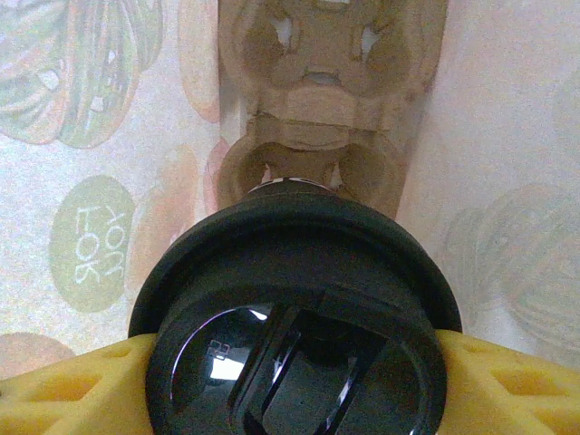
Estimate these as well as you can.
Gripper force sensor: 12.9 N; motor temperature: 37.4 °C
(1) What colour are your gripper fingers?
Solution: My gripper fingers are yellow.
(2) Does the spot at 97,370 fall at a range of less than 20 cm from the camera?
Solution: yes
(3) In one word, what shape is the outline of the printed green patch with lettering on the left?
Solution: Oval
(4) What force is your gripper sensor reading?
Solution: My gripper force sensor is reading 12.9 N.
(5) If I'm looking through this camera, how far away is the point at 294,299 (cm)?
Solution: 6.7 cm
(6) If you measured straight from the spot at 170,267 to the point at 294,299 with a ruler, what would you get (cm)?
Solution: 3.2 cm
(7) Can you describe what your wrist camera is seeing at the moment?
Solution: A round, glossy item is held between two gripper fingers in the lower part of the view. Behind it is a moulded carrier that looks like cardboard or pulp, with cup-shaped hollows. Underneath is a pale surface printed with faded pictures and some lettering.
